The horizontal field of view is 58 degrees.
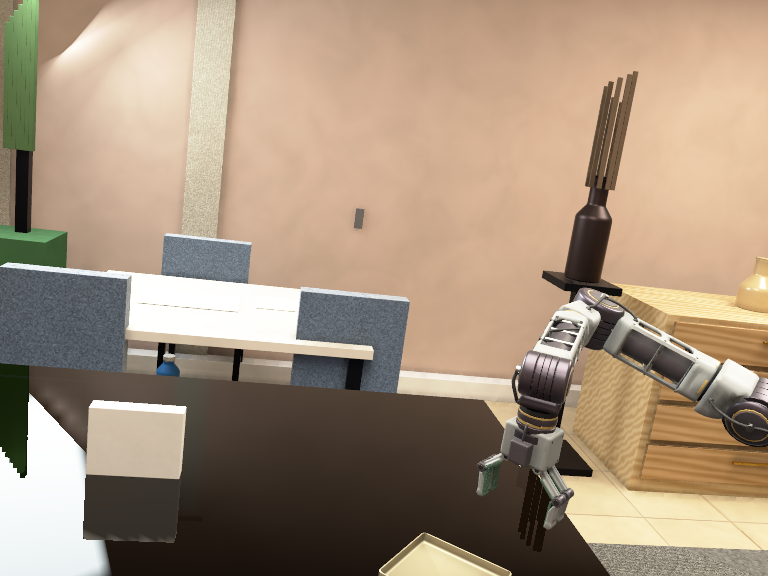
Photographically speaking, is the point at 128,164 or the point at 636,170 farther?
the point at 636,170

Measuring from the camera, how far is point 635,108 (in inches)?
166.94

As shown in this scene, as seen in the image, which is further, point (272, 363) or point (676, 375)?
point (272, 363)

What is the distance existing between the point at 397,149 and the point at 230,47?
43.27 inches

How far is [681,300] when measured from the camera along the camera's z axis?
3.67m

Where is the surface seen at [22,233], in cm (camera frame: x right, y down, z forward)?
(-185.3, -27.9, 352.8)

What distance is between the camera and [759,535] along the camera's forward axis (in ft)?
10.43

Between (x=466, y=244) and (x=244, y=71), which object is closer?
(x=244, y=71)

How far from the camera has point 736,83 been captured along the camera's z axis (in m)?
4.29

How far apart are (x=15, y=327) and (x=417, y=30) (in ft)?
8.74

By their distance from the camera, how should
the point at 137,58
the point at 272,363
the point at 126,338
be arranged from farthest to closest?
the point at 272,363 → the point at 137,58 → the point at 126,338

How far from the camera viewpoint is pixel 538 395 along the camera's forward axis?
1.07m

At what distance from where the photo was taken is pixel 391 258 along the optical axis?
4244 millimetres

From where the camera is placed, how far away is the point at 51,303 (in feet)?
8.25

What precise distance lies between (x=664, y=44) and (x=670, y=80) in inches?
8.56

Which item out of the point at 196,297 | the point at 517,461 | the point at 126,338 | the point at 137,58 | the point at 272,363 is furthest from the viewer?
the point at 272,363

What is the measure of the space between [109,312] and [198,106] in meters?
1.73

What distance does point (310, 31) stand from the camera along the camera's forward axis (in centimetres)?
388.1

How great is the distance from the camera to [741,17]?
13.786 ft

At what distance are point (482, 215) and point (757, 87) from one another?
1913 millimetres

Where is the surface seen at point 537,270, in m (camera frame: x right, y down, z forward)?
(0.980, -0.112, 4.393)

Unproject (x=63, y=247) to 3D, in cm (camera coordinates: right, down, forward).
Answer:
(-171.8, -21.7, 368.9)

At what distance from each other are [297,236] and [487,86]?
144.1 cm
